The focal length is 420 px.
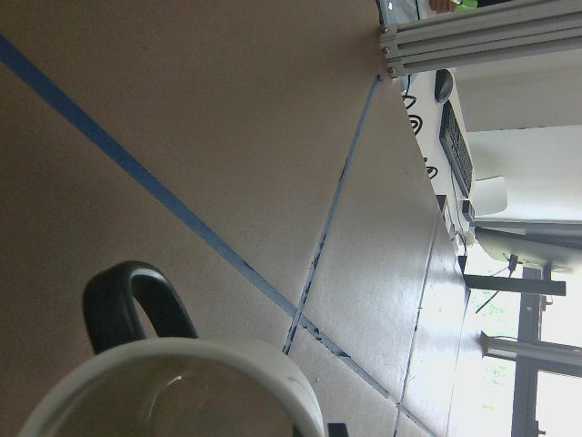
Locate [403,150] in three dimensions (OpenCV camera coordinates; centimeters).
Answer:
(17.6, -10.9, 66.1)

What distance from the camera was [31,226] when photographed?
0.21 meters

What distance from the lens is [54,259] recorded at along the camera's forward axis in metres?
0.22

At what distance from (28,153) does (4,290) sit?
67 millimetres

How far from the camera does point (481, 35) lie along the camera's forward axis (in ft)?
1.64

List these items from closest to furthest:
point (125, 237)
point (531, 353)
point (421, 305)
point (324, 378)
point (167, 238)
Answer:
1. point (125, 237)
2. point (167, 238)
3. point (324, 378)
4. point (421, 305)
5. point (531, 353)

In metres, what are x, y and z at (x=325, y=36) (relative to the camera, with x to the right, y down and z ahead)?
(0.036, -0.193, 0.443)

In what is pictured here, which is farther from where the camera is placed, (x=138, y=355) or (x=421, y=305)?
(x=421, y=305)

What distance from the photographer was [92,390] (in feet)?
0.39

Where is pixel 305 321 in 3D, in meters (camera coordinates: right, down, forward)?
(0.014, 0.103, 0.430)

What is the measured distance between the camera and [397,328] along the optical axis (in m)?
0.67

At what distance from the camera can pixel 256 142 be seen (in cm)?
35.5

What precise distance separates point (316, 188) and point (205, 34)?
7.58 inches

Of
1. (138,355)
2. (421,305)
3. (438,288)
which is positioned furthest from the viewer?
(438,288)

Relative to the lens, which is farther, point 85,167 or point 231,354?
point 85,167

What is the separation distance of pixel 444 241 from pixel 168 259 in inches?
29.65

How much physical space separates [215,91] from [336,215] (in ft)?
0.72

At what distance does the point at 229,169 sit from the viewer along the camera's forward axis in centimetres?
32.8

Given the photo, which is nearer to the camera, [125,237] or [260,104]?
[125,237]

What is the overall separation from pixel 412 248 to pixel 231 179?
471mm

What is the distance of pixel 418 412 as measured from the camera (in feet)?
2.57

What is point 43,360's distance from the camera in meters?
0.21

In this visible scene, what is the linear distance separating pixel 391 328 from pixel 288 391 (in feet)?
1.81
